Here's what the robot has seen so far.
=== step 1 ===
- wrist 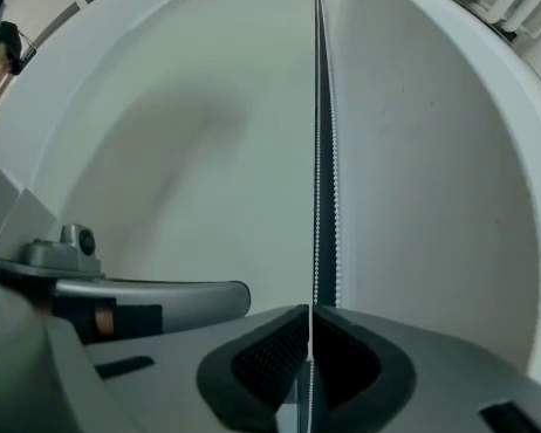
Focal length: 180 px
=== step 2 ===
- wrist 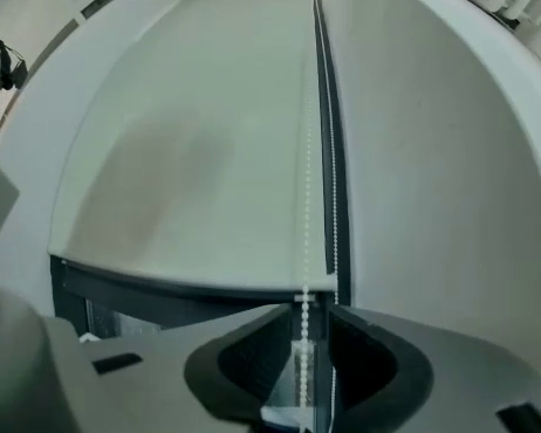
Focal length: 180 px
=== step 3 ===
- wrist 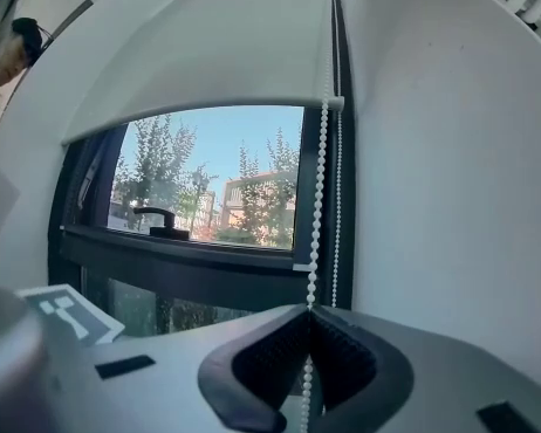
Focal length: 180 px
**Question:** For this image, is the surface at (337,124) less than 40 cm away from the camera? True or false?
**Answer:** true

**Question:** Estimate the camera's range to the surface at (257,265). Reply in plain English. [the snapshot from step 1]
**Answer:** The camera is separated from the surface at (257,265) by 20.9 cm.

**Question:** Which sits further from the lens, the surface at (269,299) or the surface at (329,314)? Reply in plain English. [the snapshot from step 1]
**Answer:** Given the surface at (329,314) and the surface at (269,299), the farther one from the lens is the surface at (269,299).

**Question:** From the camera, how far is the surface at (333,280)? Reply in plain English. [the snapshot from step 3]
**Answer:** By my estimate, the surface at (333,280) is 20.3 cm from the camera.

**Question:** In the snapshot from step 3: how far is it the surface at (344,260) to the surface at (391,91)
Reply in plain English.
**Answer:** The distance of the surface at (344,260) from the surface at (391,91) is about 19.1 cm.

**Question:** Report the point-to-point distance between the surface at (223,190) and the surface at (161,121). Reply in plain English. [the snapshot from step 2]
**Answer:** The straight-line distance between the surface at (223,190) and the surface at (161,121) is 20.2 cm.

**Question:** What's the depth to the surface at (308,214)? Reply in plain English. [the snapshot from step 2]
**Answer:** The camera is separated from the surface at (308,214) by 22.1 cm.

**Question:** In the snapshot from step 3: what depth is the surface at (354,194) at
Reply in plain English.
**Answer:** From the lens, the surface at (354,194) is about 21.7 cm away.

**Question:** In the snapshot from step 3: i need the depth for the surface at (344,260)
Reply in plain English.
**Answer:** The surface at (344,260) is at a depth of 20.3 cm.

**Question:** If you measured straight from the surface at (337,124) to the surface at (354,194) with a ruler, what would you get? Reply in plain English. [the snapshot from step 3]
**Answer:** Straight-line distance, the surface at (337,124) to the surface at (354,194): 11.7 cm.

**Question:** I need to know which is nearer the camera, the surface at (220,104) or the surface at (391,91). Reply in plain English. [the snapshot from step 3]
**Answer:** Of the surface at (220,104) and the surface at (391,91), the one in front from the camera's view is the surface at (391,91).

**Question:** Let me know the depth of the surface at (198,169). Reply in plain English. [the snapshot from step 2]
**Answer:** From where the picture was taken, the surface at (198,169) is about 25.4 cm away.

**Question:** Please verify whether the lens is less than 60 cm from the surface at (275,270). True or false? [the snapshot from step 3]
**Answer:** true

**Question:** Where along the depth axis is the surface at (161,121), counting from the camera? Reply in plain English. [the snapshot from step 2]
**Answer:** The camera sees the surface at (161,121) at a depth of 29.2 cm.

